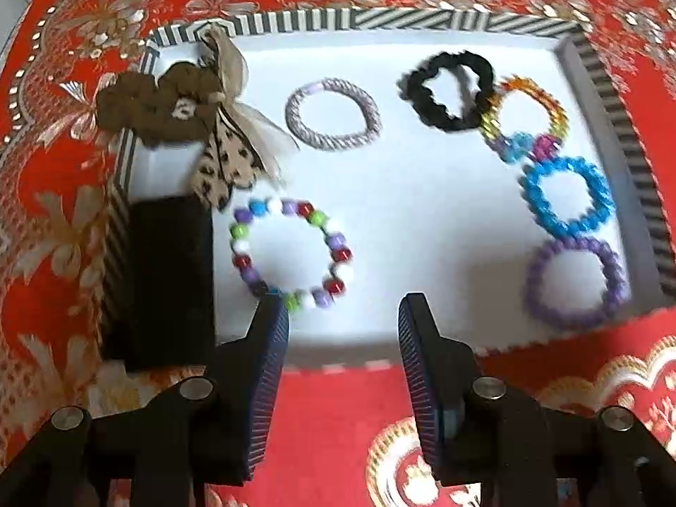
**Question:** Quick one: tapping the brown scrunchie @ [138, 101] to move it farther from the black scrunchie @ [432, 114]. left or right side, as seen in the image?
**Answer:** right

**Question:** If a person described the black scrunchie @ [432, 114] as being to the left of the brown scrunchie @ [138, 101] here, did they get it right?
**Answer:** no

